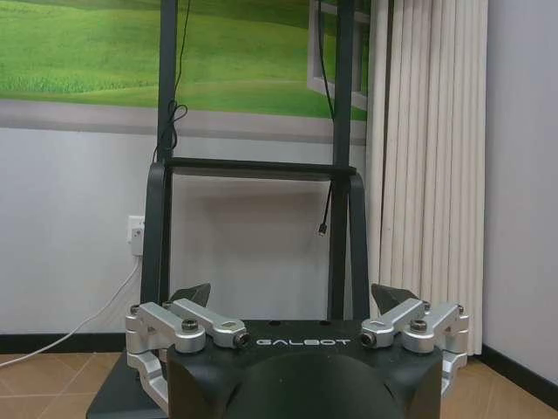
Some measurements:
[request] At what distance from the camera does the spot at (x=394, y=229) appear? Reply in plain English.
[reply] The distance between the lens and the spot at (x=394, y=229) is 101.4 cm.
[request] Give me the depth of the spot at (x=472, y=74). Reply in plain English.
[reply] In this image, the depth of the spot at (x=472, y=74) is roughly 103.0 cm.
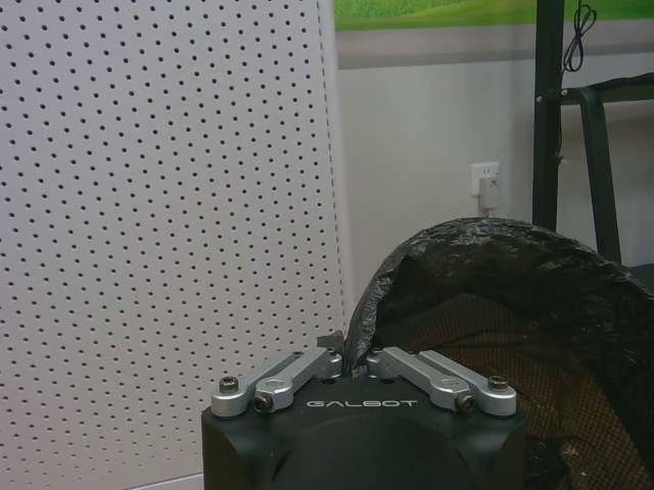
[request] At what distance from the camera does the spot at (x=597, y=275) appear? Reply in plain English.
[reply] The distance between the lens and the spot at (x=597, y=275) is 25.2 cm.
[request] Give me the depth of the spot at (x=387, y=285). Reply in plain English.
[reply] In this image, the depth of the spot at (x=387, y=285) is roughly 23.2 cm.
